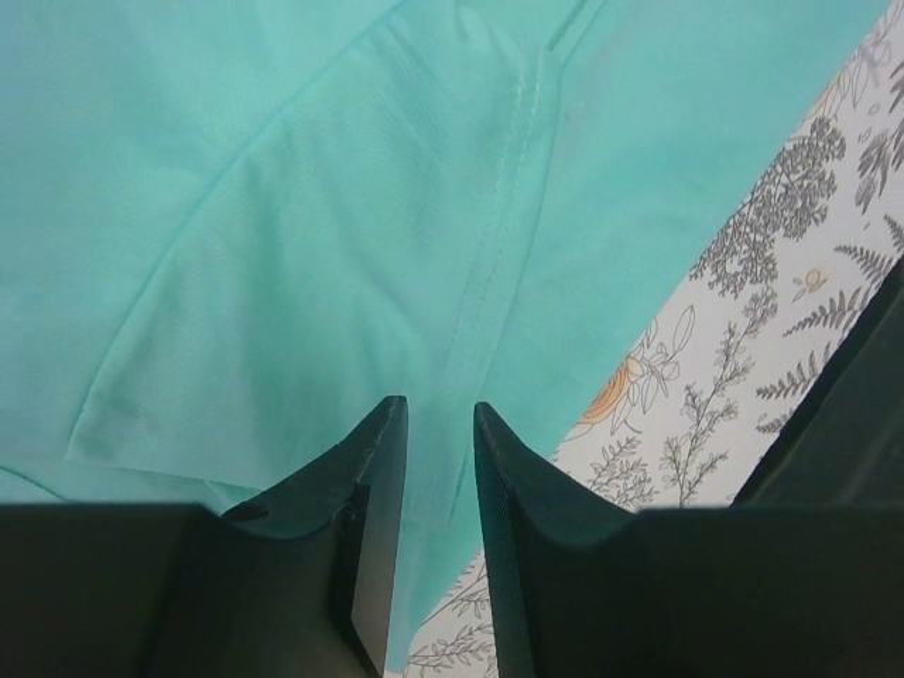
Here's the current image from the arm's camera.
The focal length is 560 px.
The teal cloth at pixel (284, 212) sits 7.2 centimetres from the gripper's fingertips.
